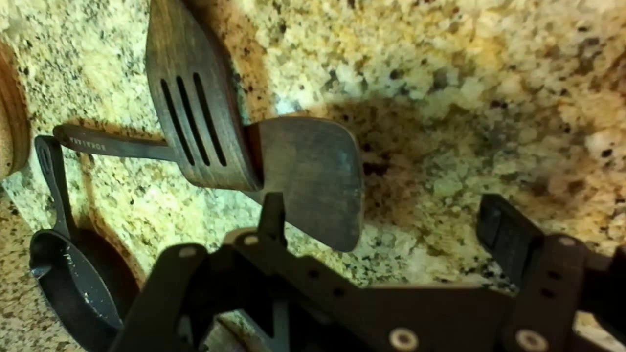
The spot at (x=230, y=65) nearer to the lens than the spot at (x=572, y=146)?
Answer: No.
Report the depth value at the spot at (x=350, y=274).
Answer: 23.1cm from the camera.
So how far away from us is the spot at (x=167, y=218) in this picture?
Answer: Estimated at 30.9cm.
